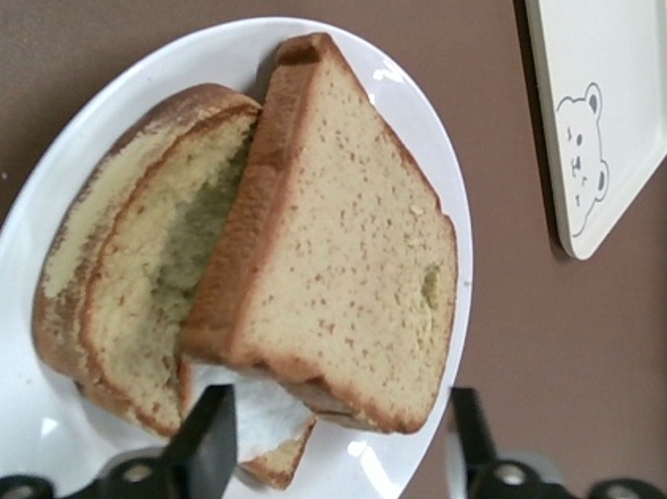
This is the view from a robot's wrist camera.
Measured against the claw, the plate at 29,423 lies left.
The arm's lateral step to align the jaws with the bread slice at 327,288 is 0.9 cm left.
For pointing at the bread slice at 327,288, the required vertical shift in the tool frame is up.
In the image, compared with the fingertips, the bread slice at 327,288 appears higher.
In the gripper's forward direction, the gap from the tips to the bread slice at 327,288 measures 4.7 cm.
